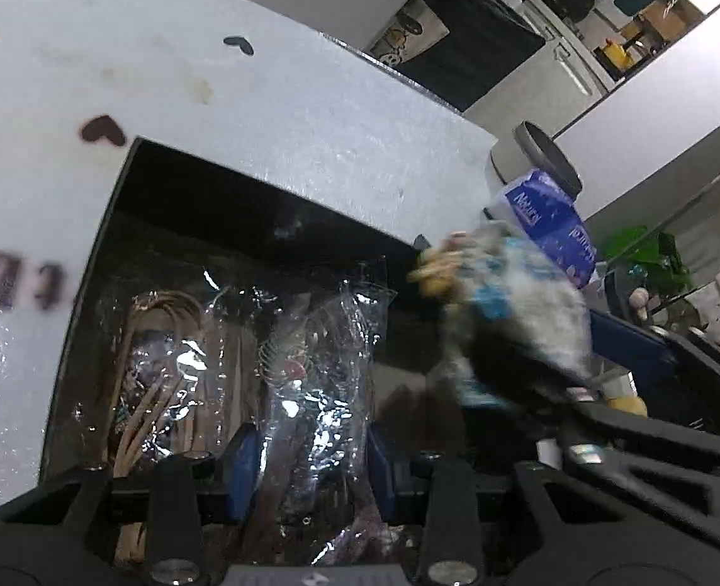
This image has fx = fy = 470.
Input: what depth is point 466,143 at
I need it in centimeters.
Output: It's 51.3 centimeters away.
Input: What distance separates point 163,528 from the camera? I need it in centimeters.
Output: 6.6 centimeters or so.
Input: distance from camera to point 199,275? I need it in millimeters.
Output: About 191 millimeters.
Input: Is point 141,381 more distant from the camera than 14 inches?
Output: Nope.
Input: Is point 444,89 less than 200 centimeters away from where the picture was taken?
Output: Yep.
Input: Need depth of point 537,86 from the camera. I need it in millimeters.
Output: Point 537,86 sits about 1947 millimeters away.
